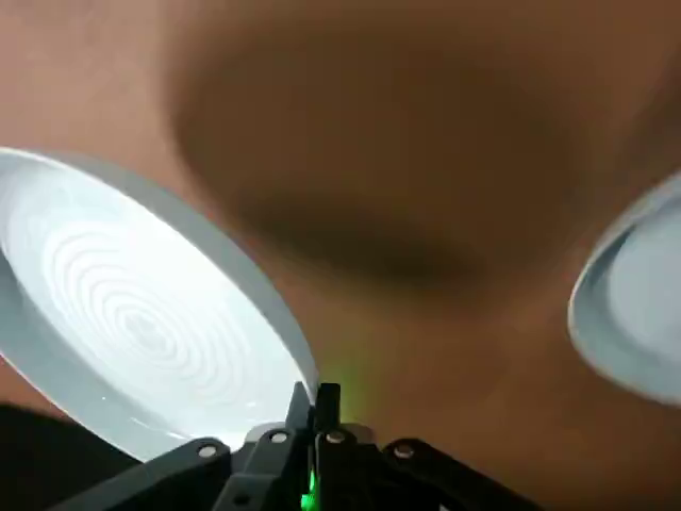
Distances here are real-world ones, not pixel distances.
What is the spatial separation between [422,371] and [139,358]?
8.45 inches

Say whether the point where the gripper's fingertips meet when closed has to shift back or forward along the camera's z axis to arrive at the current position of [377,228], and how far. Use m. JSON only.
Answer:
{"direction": "forward", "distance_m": 0.067}

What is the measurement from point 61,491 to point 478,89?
90.4cm

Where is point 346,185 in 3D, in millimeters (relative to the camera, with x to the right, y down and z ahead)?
(2, -36, 207)

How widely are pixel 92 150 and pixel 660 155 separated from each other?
277mm

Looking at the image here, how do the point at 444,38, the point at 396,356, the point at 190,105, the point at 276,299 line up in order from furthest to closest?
the point at 396,356, the point at 190,105, the point at 444,38, the point at 276,299

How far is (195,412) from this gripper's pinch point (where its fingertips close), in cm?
6.4

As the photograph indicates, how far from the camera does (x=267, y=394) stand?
0.161 meters

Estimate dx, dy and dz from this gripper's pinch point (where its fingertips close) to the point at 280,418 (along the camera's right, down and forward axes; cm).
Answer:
(-1.7, 1.2, 1.3)

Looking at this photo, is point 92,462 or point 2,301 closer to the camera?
point 2,301

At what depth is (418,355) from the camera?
30.5cm

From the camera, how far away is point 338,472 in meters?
0.090

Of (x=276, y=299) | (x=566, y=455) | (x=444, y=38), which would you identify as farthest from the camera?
(x=566, y=455)

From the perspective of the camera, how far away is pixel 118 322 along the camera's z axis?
0.159m

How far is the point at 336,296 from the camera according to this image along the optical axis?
0.277m

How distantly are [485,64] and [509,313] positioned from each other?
15.0cm

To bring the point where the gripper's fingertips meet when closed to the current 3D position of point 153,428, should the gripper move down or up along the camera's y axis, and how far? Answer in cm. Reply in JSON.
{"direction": "down", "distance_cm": 2.6}

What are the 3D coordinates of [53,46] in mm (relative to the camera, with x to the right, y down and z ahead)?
(-133, -98, 189)

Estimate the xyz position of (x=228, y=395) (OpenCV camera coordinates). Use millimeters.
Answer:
(-47, 57, 168)

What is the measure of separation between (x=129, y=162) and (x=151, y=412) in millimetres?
138

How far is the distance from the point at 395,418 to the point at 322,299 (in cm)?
18.4

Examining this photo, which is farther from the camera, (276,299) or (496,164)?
(496,164)

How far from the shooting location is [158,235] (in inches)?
5.06

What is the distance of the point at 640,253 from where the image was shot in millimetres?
191

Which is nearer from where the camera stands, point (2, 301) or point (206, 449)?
point (206, 449)

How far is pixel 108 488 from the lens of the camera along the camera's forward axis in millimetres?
89

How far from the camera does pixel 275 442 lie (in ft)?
0.346
